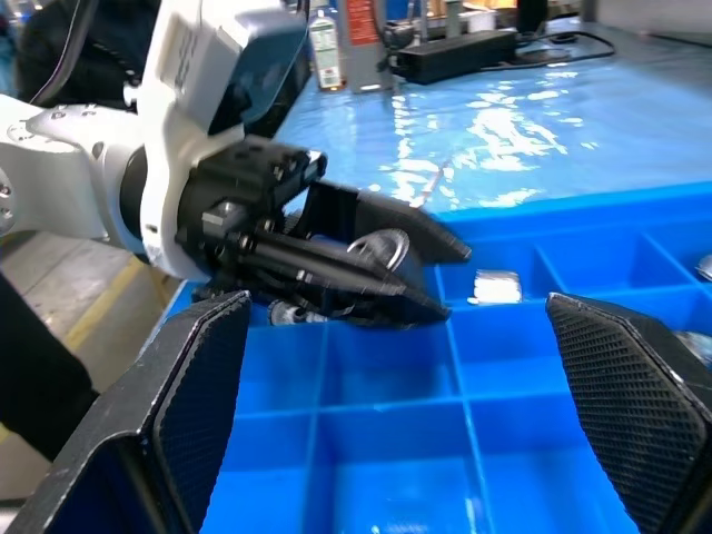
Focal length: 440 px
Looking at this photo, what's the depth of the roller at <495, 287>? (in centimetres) 20.8 cm.
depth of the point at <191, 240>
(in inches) 6.0 in.
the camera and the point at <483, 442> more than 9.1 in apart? Nope.
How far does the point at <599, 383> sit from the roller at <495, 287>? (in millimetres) 129 mm.
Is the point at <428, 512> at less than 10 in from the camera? Yep.
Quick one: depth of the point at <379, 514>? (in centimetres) 16.0 cm.
